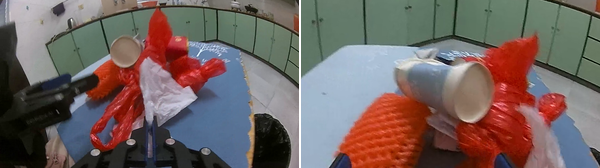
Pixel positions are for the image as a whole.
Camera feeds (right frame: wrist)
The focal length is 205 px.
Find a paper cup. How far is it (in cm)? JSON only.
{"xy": [445, 87], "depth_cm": 16.0}
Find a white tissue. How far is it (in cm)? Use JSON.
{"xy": [548, 147], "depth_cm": 13.5}
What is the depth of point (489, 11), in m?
2.196
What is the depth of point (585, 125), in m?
1.132
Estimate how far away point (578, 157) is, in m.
0.231
